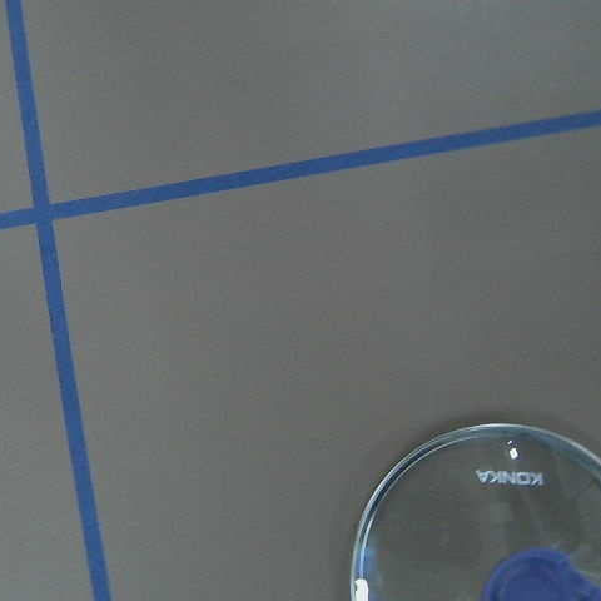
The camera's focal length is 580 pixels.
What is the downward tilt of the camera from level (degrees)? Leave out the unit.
84

